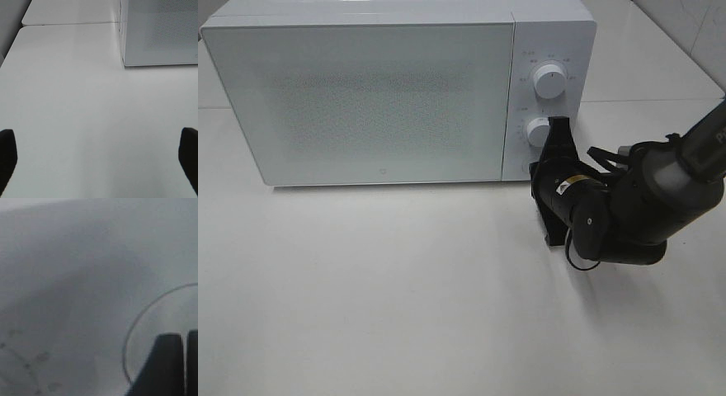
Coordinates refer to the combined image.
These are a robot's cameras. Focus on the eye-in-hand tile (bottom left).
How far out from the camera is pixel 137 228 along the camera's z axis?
0.359ft

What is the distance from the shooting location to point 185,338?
12.9cm

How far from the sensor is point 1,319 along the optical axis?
11.1 centimetres

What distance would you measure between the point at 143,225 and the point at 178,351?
0.094 feet

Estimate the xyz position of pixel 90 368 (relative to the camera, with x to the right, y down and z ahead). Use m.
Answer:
(-0.002, 0.017, 0.125)

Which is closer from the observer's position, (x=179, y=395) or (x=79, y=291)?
(x=179, y=395)

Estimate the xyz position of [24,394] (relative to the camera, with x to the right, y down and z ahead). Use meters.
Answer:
(-0.017, 0.022, 0.122)

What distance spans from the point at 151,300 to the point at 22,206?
1.49 inches

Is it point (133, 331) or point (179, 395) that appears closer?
point (179, 395)

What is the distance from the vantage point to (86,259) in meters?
0.109

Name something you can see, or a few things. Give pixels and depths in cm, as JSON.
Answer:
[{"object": "round button", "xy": [197, 303], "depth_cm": 12.5}]

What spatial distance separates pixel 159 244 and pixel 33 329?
3.4 cm

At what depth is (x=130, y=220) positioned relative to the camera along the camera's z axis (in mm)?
108

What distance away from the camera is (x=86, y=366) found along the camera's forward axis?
0.407ft

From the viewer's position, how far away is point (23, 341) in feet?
0.377

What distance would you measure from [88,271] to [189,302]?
0.029 m

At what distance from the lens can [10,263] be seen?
0.344 feet
